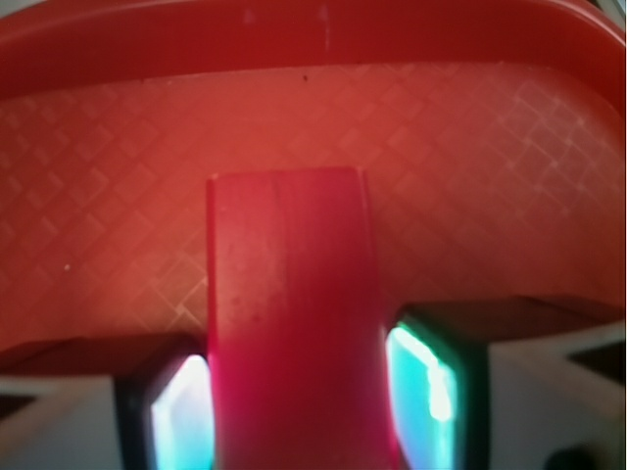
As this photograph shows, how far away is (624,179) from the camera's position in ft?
0.28
